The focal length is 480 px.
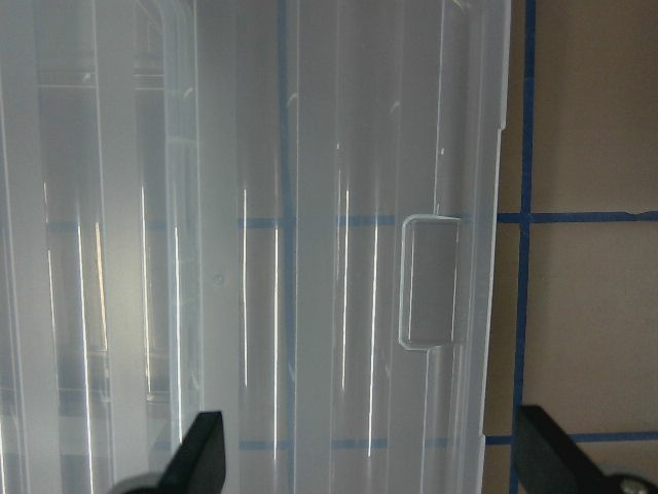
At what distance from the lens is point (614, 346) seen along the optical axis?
50.4 cm

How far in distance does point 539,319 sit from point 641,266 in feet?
0.385

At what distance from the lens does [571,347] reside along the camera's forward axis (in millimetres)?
503

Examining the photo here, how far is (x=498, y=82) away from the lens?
34.4 centimetres

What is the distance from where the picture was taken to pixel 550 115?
1.543ft

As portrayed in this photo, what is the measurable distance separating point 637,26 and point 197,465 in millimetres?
546

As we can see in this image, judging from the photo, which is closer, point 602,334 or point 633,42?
point 633,42

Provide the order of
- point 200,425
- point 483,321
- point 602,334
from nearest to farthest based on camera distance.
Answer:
point 200,425 → point 483,321 → point 602,334

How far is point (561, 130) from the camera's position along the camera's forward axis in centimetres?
47.2

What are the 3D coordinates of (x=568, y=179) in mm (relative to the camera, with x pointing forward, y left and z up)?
(479, -237, 68)

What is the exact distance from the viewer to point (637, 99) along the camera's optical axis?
46.9cm

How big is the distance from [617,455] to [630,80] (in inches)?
15.60

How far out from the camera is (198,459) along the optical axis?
12.0 cm

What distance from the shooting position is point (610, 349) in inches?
19.85

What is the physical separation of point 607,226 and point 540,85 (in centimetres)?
15.8

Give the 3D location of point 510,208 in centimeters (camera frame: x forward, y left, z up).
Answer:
(48.3, -18.1, 3.9)

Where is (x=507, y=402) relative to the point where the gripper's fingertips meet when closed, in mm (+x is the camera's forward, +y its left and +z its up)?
(351, -177, -109)

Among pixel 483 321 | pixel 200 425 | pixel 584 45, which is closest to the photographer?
pixel 200 425

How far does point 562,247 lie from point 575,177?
7.1 cm

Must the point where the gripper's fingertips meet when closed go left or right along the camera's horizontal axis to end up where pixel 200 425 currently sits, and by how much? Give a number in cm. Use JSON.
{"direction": "left", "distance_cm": 4.8}

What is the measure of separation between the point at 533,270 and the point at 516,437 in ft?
1.242

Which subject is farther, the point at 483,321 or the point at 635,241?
the point at 635,241

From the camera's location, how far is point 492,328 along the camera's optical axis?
50.0 centimetres

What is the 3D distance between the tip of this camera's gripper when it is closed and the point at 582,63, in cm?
45.0

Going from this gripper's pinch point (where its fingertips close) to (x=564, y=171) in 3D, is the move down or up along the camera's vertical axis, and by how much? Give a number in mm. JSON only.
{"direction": "up", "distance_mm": 133}

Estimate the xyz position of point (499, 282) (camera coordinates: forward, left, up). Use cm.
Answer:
(49.5, -17.4, -3.7)

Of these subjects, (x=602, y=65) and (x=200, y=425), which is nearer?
(x=200, y=425)
